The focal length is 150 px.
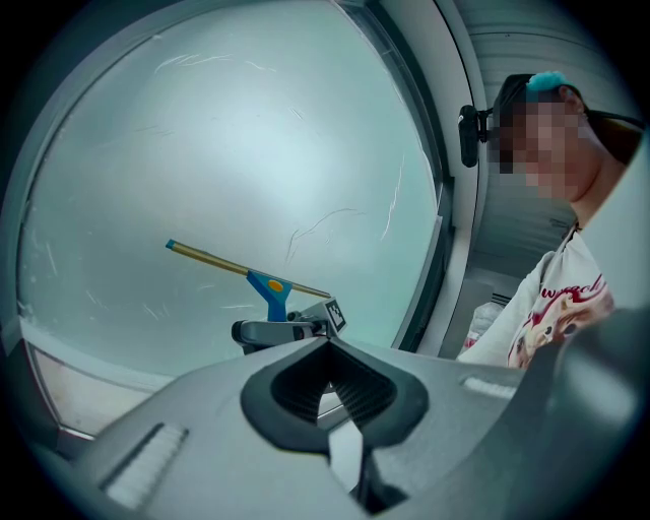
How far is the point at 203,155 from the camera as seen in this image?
0.159 metres

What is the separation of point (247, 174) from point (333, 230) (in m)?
0.222

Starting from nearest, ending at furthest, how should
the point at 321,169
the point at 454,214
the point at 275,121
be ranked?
the point at 275,121 < the point at 321,169 < the point at 454,214

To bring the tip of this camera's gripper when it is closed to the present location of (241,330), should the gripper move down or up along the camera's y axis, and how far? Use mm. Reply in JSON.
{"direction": "down", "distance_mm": 24}

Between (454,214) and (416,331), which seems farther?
(454,214)

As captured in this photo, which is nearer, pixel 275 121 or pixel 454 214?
pixel 275 121

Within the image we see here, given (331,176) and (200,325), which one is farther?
(331,176)

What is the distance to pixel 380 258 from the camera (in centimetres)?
56.0

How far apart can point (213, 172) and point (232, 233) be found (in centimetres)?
9.8

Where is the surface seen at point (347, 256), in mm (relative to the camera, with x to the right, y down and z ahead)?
(58, -9, 424)

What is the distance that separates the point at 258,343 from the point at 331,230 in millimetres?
282

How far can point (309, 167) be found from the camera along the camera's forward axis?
28.1cm

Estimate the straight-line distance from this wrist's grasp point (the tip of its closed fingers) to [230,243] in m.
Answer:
0.211

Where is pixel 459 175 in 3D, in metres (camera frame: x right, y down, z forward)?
(1.340, -0.858, 1.135)

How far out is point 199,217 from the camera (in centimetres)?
17.9

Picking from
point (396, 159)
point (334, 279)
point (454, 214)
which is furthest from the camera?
point (454, 214)

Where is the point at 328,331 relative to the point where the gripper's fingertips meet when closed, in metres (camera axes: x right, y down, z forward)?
(-0.006, 0.055, 0.107)

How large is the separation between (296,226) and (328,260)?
12.4cm

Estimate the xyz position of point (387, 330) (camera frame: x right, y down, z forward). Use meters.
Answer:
(0.373, 0.439, 0.859)

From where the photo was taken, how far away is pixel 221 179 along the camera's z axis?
0.612 ft

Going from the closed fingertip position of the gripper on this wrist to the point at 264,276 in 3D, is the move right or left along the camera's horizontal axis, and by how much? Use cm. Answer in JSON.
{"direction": "left", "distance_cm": 11.4}

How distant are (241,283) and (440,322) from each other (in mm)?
2191

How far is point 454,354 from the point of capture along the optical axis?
130.7cm

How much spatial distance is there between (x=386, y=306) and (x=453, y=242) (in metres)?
1.916

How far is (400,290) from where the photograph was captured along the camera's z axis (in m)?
0.835

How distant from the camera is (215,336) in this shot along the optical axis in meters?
0.224

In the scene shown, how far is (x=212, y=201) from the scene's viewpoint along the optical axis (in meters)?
0.187
